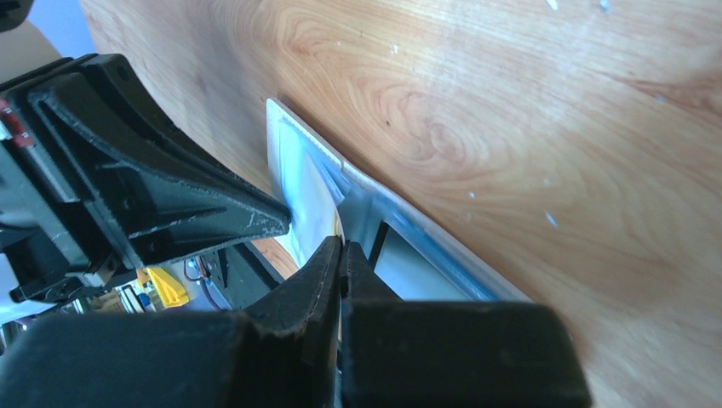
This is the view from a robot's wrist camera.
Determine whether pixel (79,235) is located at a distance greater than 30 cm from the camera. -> no
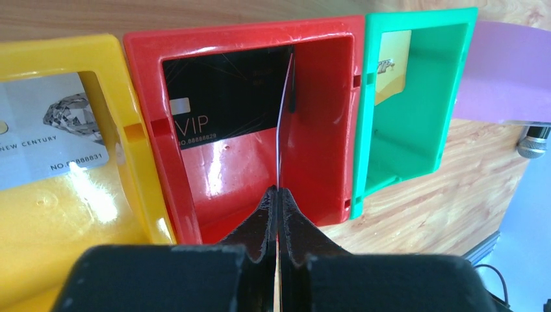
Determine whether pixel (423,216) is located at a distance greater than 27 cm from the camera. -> yes
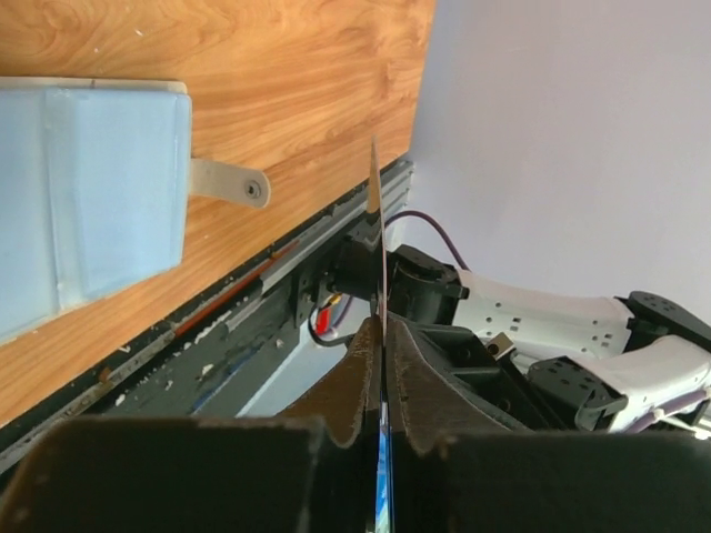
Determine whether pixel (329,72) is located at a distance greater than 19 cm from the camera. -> yes
